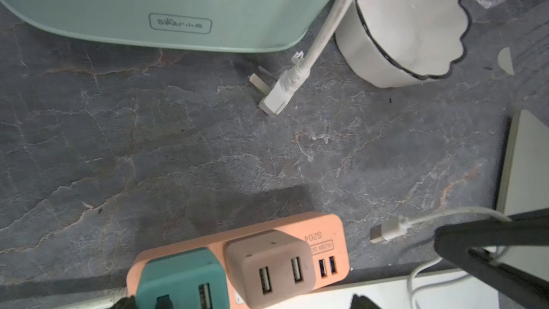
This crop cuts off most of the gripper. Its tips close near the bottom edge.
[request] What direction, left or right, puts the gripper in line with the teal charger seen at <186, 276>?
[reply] left
